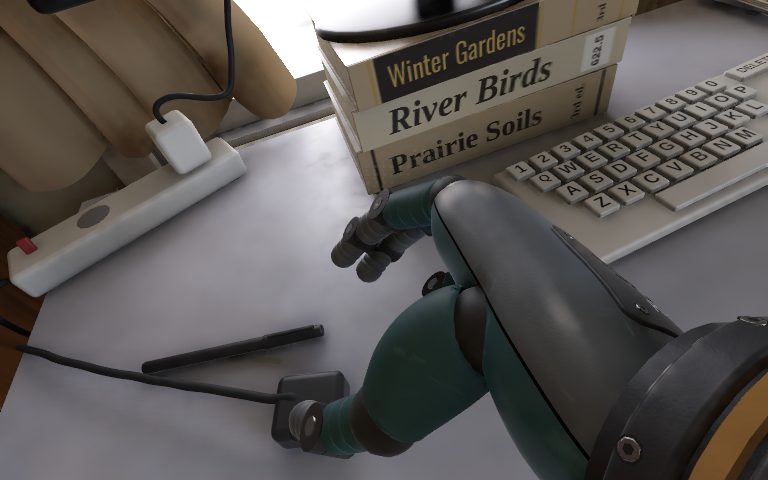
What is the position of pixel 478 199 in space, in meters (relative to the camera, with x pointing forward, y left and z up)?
(0.120, -0.028, 0.012)

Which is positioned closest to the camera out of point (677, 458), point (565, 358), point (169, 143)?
point (677, 458)

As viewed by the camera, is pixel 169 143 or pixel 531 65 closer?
pixel 531 65

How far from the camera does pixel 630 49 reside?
486mm

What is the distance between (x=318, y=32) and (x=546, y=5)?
190 millimetres

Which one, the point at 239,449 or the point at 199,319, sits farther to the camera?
the point at 199,319

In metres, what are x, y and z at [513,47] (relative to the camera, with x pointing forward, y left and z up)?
(0.336, -0.108, 0.160)

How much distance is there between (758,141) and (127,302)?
552 millimetres

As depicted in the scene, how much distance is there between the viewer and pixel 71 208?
628 millimetres

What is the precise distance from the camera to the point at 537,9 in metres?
0.320

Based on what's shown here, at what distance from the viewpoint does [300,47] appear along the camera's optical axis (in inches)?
159.37

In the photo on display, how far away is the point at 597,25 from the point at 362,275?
1.025ft

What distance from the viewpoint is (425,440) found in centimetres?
23.7

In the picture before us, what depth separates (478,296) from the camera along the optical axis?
0.324ft

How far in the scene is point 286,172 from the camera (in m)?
0.452

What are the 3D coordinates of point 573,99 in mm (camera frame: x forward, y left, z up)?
(390, -183, 136)

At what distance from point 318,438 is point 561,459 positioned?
0.297ft

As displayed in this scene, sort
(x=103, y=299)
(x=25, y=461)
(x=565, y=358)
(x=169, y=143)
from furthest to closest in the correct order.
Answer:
(x=169, y=143)
(x=103, y=299)
(x=25, y=461)
(x=565, y=358)

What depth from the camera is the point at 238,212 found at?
0.420m

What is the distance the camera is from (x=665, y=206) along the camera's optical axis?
0.302 metres

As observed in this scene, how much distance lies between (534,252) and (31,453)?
1.204ft

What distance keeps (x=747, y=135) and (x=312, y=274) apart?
14.76 inches

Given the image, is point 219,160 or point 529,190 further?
point 219,160
